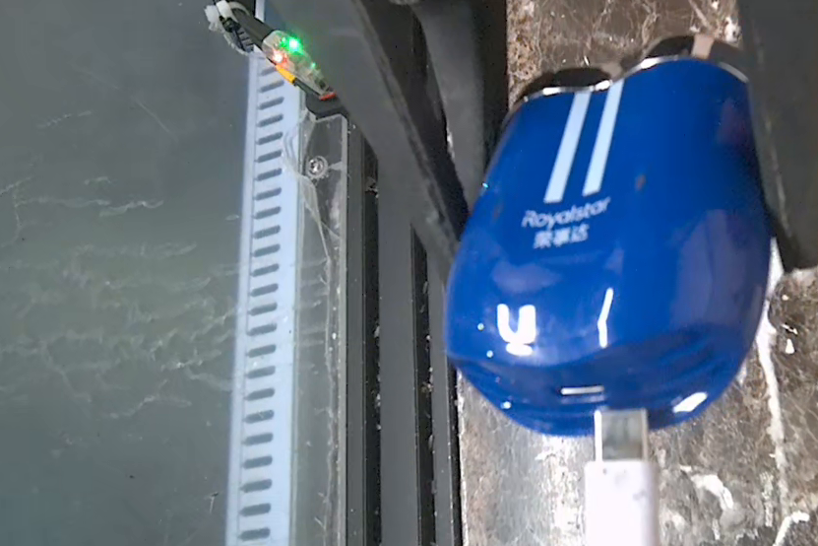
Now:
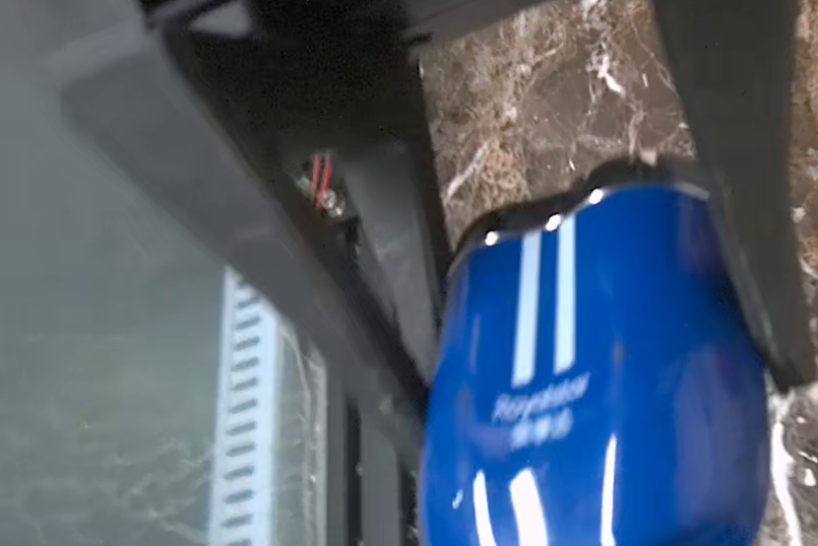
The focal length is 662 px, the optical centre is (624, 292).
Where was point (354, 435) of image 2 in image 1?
[374, 297]
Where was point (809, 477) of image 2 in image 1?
[789, 346]
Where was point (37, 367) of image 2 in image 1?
[56, 227]
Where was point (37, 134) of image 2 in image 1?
[46, 1]
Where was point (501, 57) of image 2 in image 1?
out of view
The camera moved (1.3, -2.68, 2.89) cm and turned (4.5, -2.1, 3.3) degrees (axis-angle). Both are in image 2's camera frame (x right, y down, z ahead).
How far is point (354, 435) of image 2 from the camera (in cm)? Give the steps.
Same point in image 1: (374, 297)
Lens distortion: small, but non-square pixels can throw off triangulation
Estimated depth ≈ 32.6 cm
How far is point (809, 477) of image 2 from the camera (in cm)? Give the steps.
Same point in image 1: (789, 346)
Lens distortion: small, but non-square pixels can throw off triangulation
Estimated depth ≈ 25.7 cm
